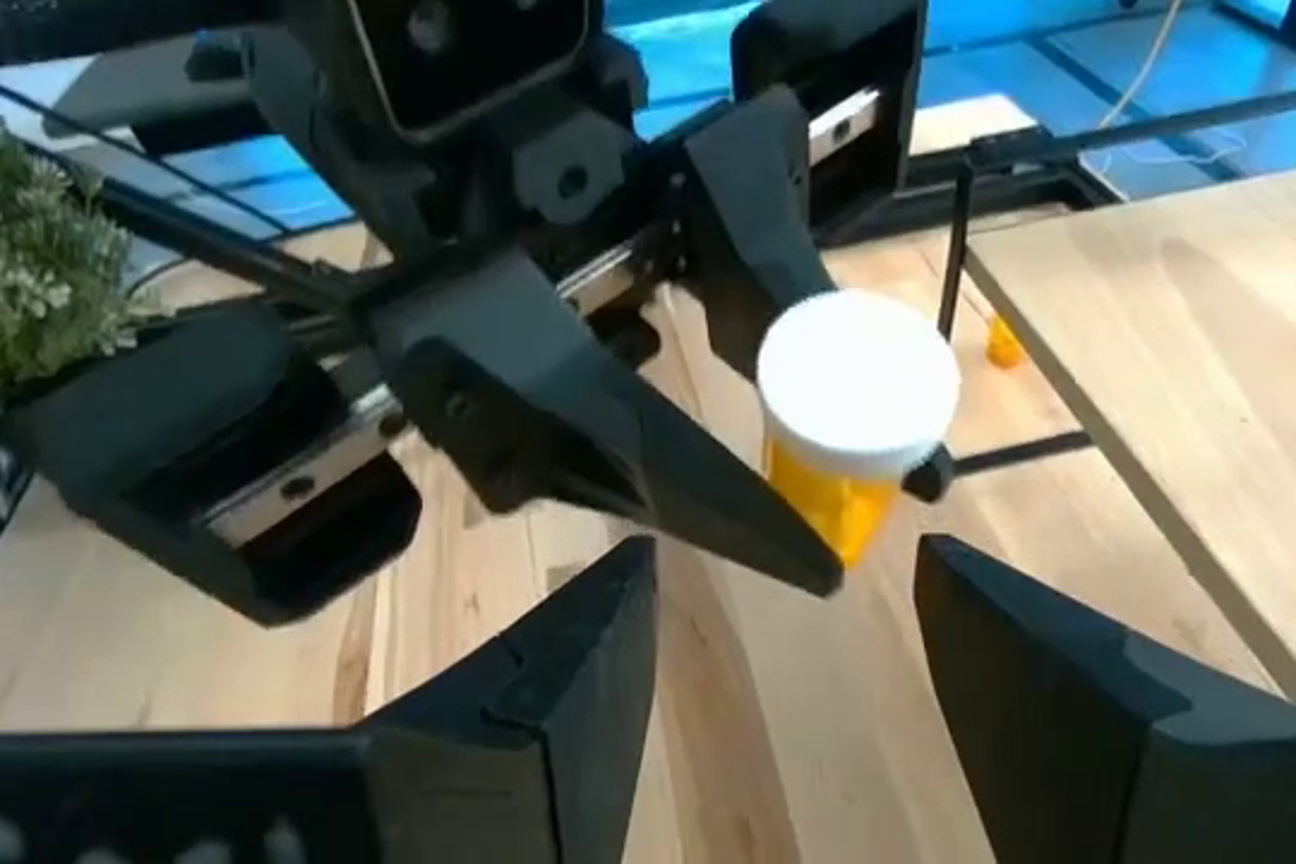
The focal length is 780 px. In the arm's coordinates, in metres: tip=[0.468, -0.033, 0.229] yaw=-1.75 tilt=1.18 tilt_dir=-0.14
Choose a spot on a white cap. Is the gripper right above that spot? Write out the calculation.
White cap: pixel (855, 385)
Where the gripper would land: below the picture
Error right in the picture ≈ 0.009 m
Error up in the picture ≈ 0.018 m
Picture right, in the arm's axes = (cos(yaw), sin(yaw)) = (cos(-1.75), sin(-1.75)) = (-0.178, -0.984)
Picture up, in the arm's axes = (-sin(yaw), cos(yaw)) = (0.984, -0.178)
Move = error right × picture right + error up × picture up = 0.009 × (-0.178, -0.984) + 0.018 × (0.984, -0.178) = (0.016, -0.012) m
New position = tip + move = (0.468, -0.033) + (0.016, -0.012) = (0.484, -0.045) m
Length of the move = √(0.016² + (-0.012)²) = 0.02000 m
Lined up (within 0.02 m)? 0.02000 ≥ 0.02, so no
